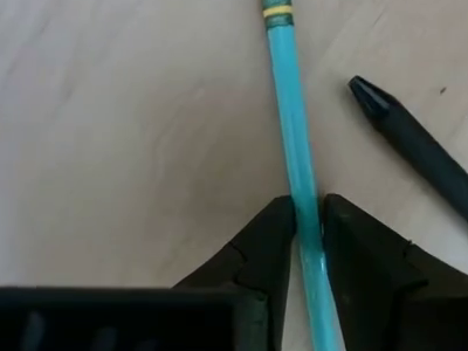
Which way should I push the light teal wooden pencil at pixel 284,101 to get it farther from the black plastic pen at pixel 448,183: left or right, from the camera's view? -> left
After rotating the image 180 degrees, does the black plastic pen at pixel 448,183 appear to the left of the light teal wooden pencil at pixel 284,101? -> yes
